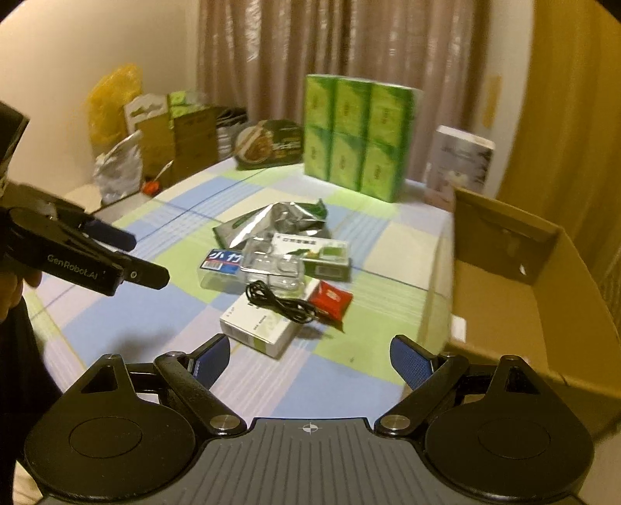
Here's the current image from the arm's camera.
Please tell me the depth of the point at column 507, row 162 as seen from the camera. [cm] 59.4
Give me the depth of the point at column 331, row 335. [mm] 329
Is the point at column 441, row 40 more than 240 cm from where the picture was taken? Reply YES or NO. NO
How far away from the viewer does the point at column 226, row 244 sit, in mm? 424
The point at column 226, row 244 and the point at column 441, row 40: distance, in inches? 57.4
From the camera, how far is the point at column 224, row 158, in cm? 156.7
